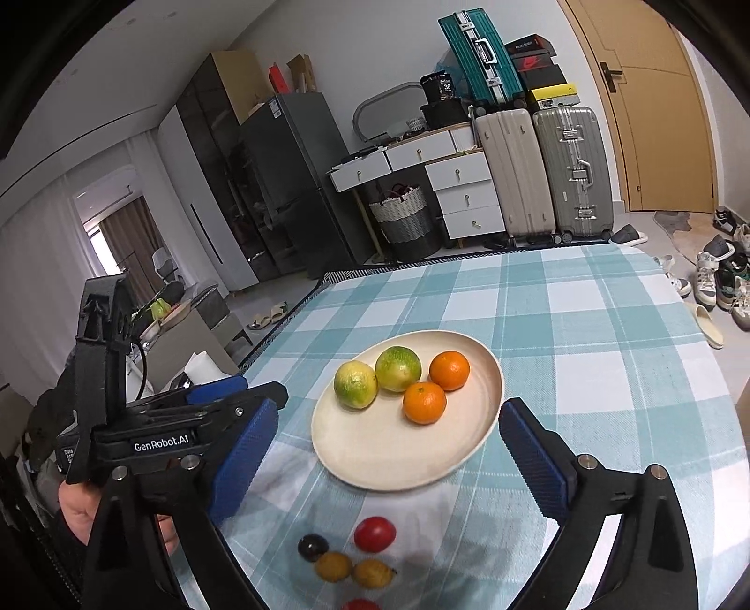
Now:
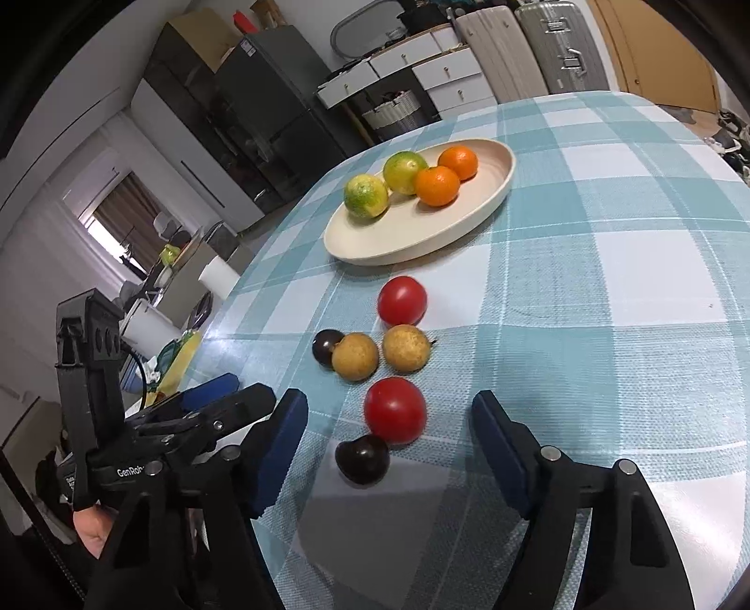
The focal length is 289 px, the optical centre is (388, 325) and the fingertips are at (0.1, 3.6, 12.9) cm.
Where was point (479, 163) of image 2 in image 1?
[470, 369]
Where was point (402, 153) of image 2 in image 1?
[397, 349]
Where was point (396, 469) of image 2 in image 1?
out of view
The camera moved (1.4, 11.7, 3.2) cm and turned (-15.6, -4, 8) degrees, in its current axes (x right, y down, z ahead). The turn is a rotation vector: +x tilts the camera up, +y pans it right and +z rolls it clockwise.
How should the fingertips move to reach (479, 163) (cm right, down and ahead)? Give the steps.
In image 1: (470, 369)
Lens distortion: too large to triangulate
Depth ≈ 24.9 cm
Right of the camera ≈ 9.3 cm
Down from the camera ≈ -16.4 cm
Offset = (right, down, depth) - fingertips = (9.3, -16.4, 24.9) - (0.1, 3.6, 12.9) = (9.2, -20.0, 12.0) cm
Between the fingers? no
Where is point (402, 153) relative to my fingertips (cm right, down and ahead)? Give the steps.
In image 1: (397, 349)
Lens distortion: too large to triangulate
Depth ≈ 25.1 cm
Right of the camera ≈ 1.4 cm
Down from the camera ≈ -17.1 cm
Offset = (right, down, depth) - fingertips = (1.4, -17.1, 25.1) - (0.1, 3.6, 12.9) = (1.3, -20.7, 12.2) cm
Between the fingers? no
